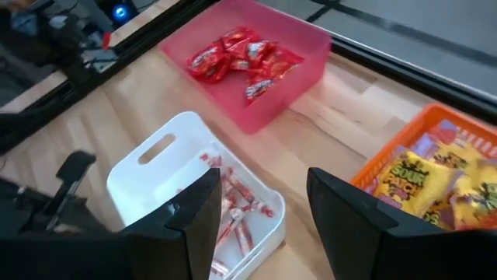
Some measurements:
Which edge of the image, left or right, is the gripper closer to than the yellow wrapper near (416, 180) is?
A) right
B) left
B
A crop window starts centred on the image; to move it farther from the yellow wrapper, should it slide left or right?
A) left
B) right
A
